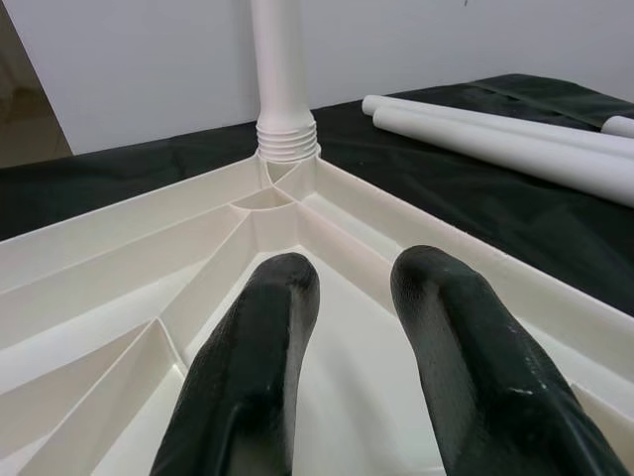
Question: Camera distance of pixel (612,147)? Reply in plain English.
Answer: Close to 31.9 cm.

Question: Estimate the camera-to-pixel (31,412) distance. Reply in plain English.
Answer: I'd say 15.7 cm.

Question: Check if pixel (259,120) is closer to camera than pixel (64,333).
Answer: No.

